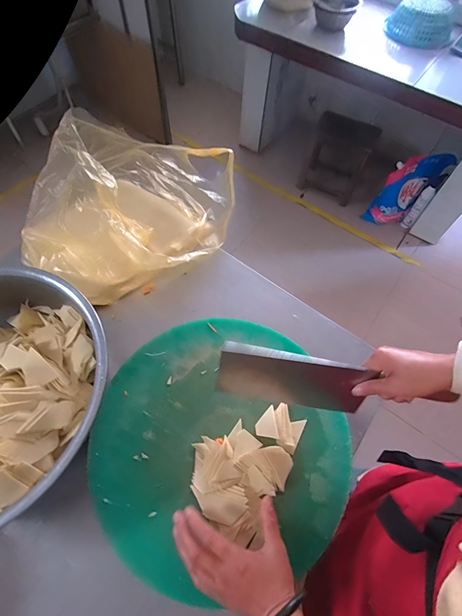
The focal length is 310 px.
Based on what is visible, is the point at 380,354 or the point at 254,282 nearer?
the point at 380,354

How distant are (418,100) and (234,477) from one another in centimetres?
150.9

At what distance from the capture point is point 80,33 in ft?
6.042

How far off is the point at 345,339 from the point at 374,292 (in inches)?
50.72

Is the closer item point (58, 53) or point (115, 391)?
point (115, 391)

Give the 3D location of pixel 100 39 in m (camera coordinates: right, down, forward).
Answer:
(-0.765, -1.576, 1.795)

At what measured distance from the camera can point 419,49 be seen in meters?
1.452

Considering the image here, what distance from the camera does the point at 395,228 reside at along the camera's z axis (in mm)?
1858

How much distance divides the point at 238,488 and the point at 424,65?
2.053 m

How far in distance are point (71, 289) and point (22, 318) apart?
136 millimetres

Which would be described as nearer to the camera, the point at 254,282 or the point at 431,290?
the point at 254,282

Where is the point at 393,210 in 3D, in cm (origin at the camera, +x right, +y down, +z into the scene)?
(93.1, -56.0, 175.2)

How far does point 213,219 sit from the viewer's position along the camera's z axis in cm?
76.0

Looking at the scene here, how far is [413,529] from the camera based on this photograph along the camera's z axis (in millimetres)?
349

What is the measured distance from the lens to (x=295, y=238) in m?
1.801

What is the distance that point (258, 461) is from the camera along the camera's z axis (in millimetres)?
464

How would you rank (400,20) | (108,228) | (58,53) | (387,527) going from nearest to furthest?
(387,527) → (108,228) → (400,20) → (58,53)

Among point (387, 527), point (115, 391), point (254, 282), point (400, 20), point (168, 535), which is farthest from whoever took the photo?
point (400, 20)

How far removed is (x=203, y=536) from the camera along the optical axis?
38.4cm

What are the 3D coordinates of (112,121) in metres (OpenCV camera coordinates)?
(-0.841, -1.326, 2.174)

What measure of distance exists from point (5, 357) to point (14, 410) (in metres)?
0.083

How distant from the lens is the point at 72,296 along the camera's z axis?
0.499 m

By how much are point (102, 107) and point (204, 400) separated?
242.4cm
